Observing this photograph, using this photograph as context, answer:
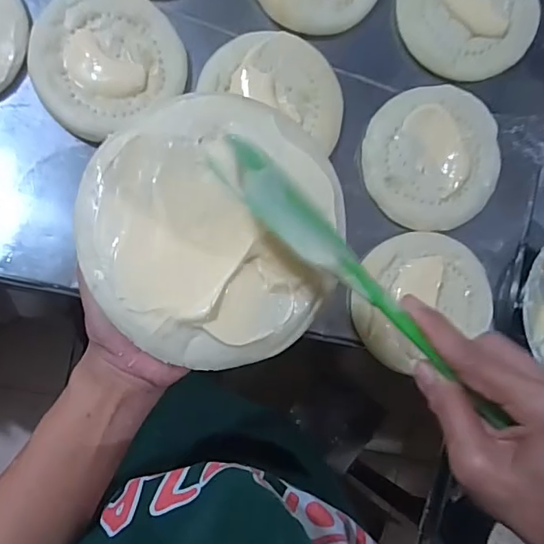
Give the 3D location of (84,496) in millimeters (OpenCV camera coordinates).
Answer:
(-113, 135, 280)

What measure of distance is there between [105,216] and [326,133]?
1.110 ft

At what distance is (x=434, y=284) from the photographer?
544 mm

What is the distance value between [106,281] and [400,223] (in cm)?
37.6

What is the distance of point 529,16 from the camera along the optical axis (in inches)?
23.59

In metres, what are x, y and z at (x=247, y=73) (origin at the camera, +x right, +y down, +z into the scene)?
(-0.027, -0.194, 0.530)

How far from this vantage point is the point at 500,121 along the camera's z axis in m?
0.60

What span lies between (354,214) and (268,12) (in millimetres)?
227

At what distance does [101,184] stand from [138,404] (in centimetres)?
12.6

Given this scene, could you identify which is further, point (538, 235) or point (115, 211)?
point (538, 235)

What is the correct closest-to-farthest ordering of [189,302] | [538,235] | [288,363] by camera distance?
[189,302]
[538,235]
[288,363]

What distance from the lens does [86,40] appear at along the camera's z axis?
50.9 centimetres

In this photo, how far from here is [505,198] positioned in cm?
59.0

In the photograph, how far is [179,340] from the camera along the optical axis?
0.873ft

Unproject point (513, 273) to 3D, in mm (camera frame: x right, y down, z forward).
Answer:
(265, 6, 586)

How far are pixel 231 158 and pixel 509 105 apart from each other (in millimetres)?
477

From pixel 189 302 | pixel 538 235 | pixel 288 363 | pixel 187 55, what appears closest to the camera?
pixel 189 302

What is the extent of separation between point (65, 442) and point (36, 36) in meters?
0.41

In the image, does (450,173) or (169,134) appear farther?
(450,173)

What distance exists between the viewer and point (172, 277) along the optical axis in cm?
26.4

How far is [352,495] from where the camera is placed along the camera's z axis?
1.04 metres

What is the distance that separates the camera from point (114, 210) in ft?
0.88
